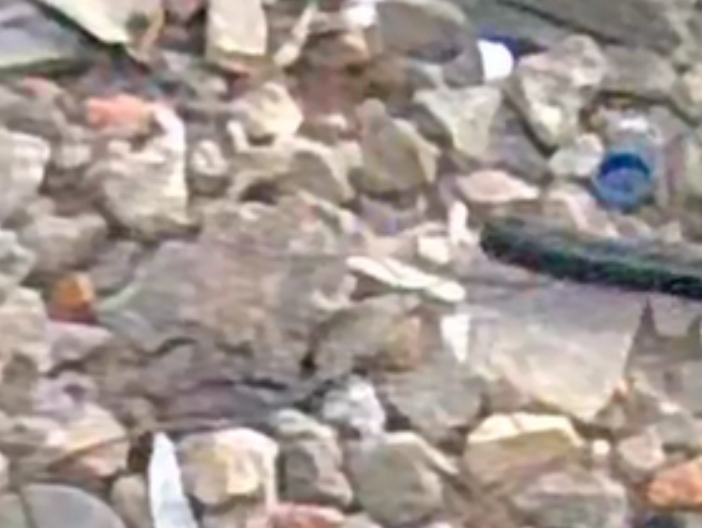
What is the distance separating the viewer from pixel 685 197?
0.90 metres

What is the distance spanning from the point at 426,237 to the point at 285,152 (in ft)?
0.26

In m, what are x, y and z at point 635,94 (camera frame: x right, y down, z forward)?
(0.148, -0.089, 0.935)

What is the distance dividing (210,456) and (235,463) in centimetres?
1.2

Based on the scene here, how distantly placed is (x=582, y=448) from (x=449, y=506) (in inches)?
2.71

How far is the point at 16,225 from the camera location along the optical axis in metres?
0.87

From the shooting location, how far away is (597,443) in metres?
0.80

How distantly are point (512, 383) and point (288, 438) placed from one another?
11.1 cm

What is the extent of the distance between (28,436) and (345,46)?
0.29 meters

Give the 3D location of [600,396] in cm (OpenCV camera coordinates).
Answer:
(11.5, 6.1, 82.4)

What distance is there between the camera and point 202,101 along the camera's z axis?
3.061 ft

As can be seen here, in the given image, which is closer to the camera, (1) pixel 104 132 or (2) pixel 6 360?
(2) pixel 6 360

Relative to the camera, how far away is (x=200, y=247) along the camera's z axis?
83.9 centimetres

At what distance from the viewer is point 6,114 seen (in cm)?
92.2

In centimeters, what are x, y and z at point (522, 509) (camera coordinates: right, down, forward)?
(7.4, 10.7, 78.1)

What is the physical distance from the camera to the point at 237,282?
0.80 m

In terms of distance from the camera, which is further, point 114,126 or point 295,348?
point 114,126

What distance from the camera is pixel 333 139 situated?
0.93 meters

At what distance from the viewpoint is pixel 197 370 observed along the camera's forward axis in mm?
817

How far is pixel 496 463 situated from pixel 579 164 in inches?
7.20
